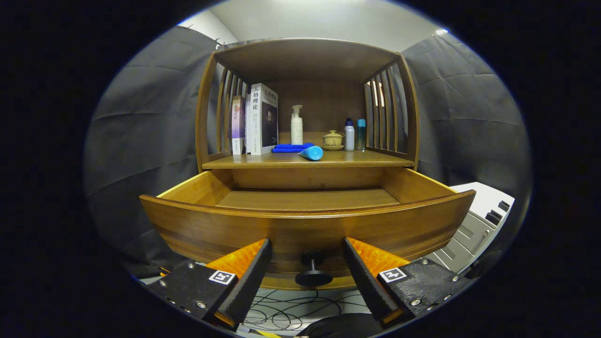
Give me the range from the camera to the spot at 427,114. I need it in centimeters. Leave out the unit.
80.2

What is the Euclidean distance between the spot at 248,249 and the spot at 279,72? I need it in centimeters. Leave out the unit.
66.6

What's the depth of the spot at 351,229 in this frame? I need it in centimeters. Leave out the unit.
13.4

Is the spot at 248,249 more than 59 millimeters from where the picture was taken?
yes

